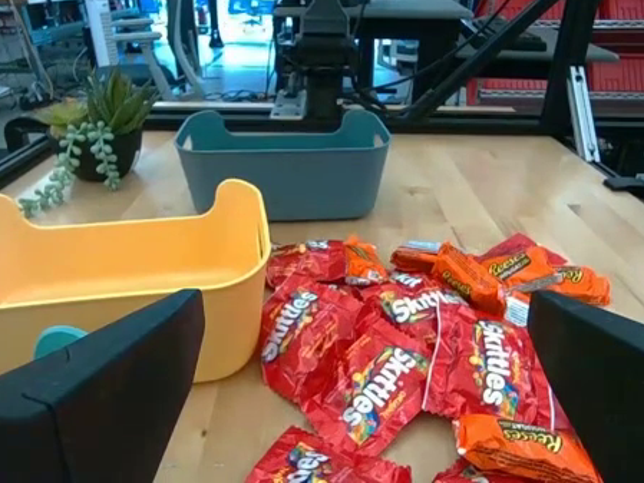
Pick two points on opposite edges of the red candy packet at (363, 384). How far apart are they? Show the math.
Real size: about 5.0 cm
Opposite edges: (337, 365), (410, 418)
Size in pixels = sqrt((410 - 337)^2 + (418 - 365)^2) = 90 px
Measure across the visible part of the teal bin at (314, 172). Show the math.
Real size: about 18.3 cm
Opposite edges: (182, 165), (383, 165)
Size in pixels = 383 - 182 = 201 px
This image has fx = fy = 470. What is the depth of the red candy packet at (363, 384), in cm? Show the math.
Depth = focal length * real size / size in pixels = 470 * 5.0 / 90 = 26.1 cm
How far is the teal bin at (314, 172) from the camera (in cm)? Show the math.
Depth = focal length * real size / size in pixels = 470 * 18.3 / 201 = 42.8 cm
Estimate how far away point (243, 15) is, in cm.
335.5
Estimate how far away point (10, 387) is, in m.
0.060
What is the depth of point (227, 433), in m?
0.248
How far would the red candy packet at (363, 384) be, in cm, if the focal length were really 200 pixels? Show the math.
Depth = focal length * real size / size in pixels = 200 * 5.0 / 90 = 11.1 cm
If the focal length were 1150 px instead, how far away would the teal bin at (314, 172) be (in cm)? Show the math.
Depth = focal length * real size / size in pixels = 1150 * 18.3 / 201 = 104.7 cm
